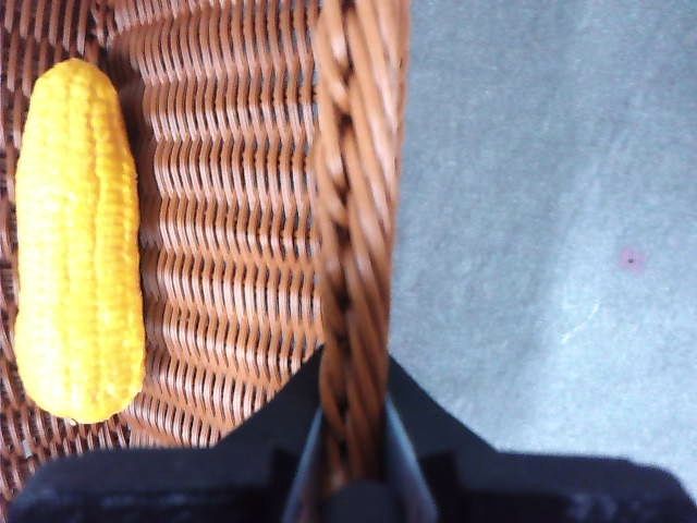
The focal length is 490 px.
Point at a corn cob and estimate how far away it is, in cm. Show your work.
Position in the image: (75, 239)
Edges: (78, 59), (78, 423)
Apparent span = 423 - 59 = 364 px
Physical span ~ 14.5 cm
Depth = focal length * physical span / apparent span = 490 * 14.5 / 364 = 19.5 cm
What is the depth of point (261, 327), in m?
0.18
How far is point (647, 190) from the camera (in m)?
0.22
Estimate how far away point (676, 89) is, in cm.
21.4
